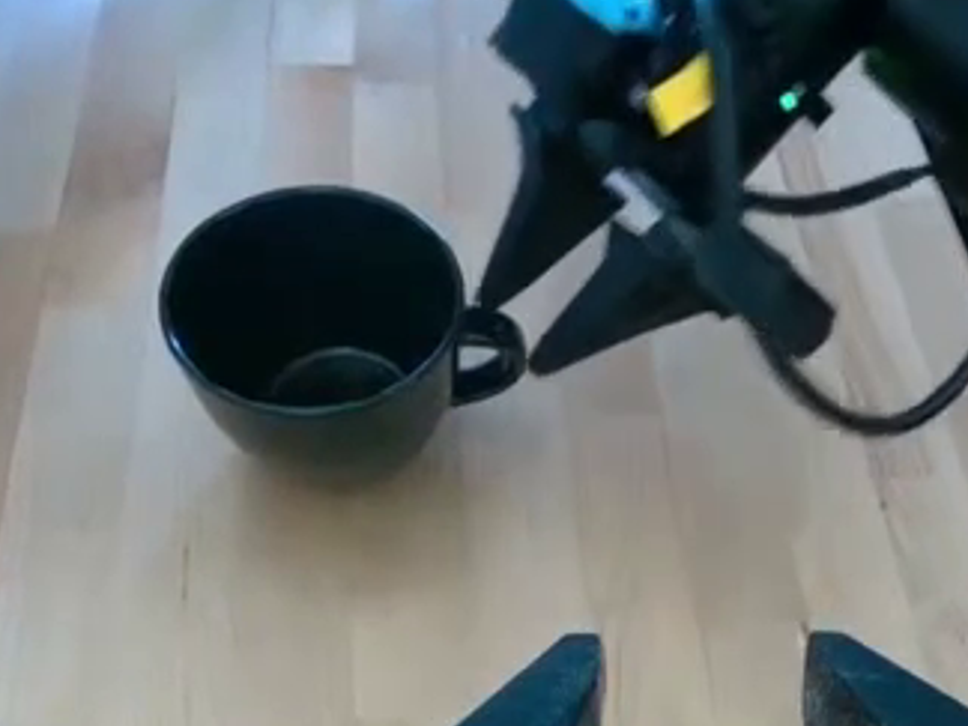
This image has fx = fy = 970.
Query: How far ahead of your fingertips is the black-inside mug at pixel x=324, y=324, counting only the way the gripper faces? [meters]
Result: Around 0.329 meters.
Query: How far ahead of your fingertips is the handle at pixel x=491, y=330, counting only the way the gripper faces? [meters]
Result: Around 0.300 meters.
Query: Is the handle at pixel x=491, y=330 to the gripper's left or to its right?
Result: Left.
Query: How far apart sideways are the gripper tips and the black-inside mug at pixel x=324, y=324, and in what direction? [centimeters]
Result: 13.7 centimeters left.
